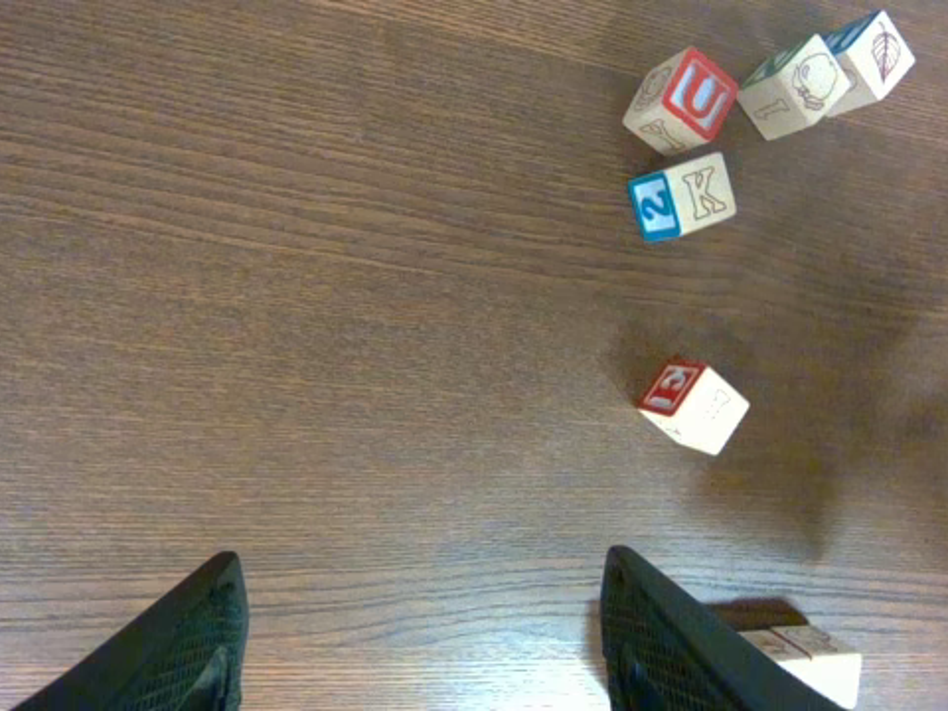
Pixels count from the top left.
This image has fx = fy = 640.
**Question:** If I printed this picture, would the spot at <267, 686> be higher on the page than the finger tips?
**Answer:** No.

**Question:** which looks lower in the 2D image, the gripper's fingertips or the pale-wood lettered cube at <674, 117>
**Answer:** The gripper's fingertips.

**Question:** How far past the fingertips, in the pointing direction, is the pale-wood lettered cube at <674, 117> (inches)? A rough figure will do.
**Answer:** 9 inches.

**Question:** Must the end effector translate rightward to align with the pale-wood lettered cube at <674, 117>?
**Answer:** Yes.

